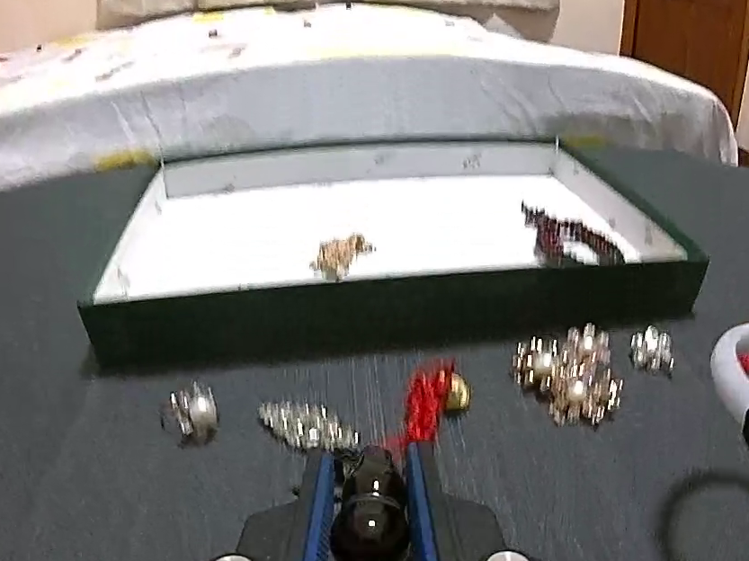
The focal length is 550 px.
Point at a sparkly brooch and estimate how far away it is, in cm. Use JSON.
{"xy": [307, 426], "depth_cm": 20.7}
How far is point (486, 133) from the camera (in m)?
0.621
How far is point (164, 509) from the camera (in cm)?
18.1
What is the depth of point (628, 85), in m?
0.619
